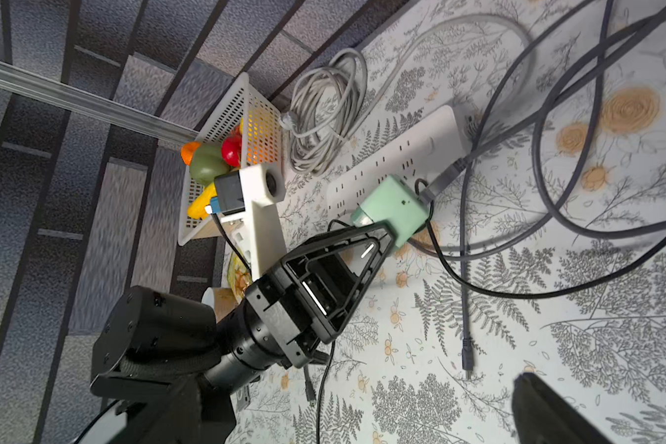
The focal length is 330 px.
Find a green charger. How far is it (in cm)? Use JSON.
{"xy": [392, 204], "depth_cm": 23.5}
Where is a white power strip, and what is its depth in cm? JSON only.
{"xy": [432, 144], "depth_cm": 37.8}
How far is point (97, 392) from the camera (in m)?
0.232
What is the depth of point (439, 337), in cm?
35.7
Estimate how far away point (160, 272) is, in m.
0.794
